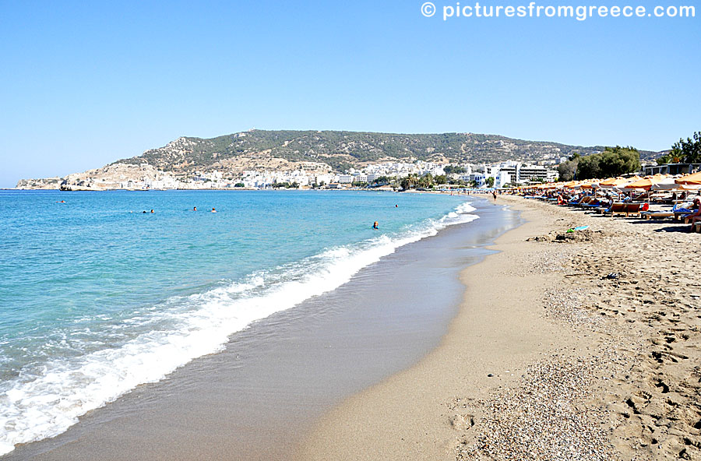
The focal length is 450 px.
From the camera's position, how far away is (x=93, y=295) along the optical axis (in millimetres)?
8977

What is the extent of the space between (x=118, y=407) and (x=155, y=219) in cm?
3172

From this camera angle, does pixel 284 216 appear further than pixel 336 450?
Yes

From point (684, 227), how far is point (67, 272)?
785 inches

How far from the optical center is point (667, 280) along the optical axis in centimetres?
773

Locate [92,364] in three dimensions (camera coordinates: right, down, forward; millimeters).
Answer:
(-3034, 1569, 5262)

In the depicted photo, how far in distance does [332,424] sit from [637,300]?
5354mm

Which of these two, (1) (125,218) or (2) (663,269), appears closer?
(2) (663,269)

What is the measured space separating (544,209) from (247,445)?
39080mm

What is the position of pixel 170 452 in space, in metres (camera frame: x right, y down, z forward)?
(-1.39, 1.72, 3.46)

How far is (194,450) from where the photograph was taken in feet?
11.4

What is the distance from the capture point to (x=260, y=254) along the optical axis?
14438 mm

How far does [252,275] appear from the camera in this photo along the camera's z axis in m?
10.8

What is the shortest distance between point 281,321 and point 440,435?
3963mm

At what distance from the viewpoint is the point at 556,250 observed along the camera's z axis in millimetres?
12977

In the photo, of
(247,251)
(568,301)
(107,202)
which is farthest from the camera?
(107,202)

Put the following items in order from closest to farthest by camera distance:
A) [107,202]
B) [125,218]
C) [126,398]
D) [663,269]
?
[126,398]
[663,269]
[125,218]
[107,202]

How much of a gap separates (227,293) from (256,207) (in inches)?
1800

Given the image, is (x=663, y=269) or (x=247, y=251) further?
(x=247, y=251)

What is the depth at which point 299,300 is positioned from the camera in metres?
8.30

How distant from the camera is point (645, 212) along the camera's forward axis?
854 inches

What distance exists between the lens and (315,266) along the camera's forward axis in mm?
11938

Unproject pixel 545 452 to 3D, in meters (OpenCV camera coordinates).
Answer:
(1.34, 1.52, 3.06)
